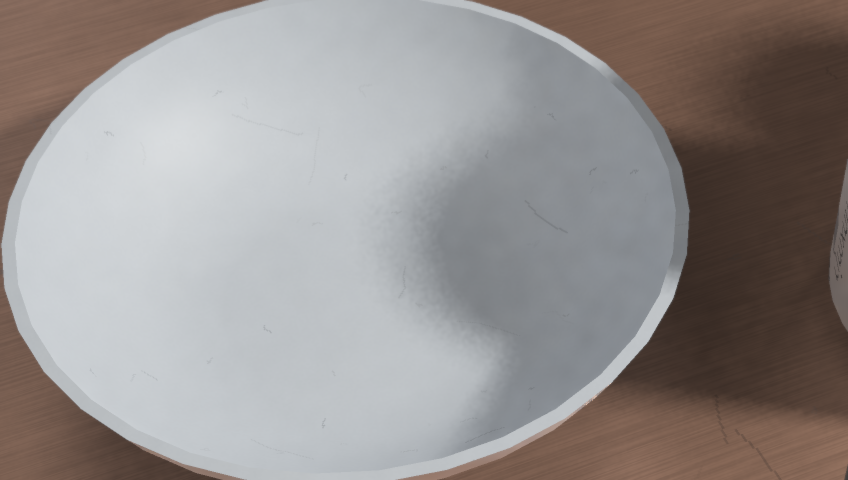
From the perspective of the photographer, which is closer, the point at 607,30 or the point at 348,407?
the point at 348,407

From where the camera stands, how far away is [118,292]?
427 millimetres

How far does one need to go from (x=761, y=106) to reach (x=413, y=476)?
0.569ft

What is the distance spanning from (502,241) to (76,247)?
103 mm

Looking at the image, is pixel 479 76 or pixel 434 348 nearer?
pixel 434 348

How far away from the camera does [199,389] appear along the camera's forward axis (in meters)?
0.414

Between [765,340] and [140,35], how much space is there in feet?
0.650

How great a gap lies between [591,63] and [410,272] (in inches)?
2.64

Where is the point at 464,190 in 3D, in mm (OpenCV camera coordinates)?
(10, -12, 455)

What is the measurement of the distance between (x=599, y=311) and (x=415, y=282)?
0.159 feet

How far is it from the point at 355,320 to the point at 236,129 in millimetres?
65

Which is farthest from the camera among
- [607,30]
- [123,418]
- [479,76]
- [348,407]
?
[607,30]

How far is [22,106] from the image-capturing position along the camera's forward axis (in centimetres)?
49.1

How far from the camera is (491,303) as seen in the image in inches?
16.95

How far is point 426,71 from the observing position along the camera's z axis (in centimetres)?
46.3

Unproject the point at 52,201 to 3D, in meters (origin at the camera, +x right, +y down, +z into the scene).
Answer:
(-0.087, -0.009, 0.425)

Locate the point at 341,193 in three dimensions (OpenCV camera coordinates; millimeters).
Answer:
(-21, -12, 458)

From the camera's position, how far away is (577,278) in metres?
0.426

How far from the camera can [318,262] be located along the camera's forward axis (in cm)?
44.2

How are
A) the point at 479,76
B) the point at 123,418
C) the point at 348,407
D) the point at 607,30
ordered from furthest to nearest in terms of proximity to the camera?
the point at 607,30, the point at 479,76, the point at 348,407, the point at 123,418

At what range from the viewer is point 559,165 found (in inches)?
17.53

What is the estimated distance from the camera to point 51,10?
0.519 m

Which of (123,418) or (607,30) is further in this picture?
(607,30)
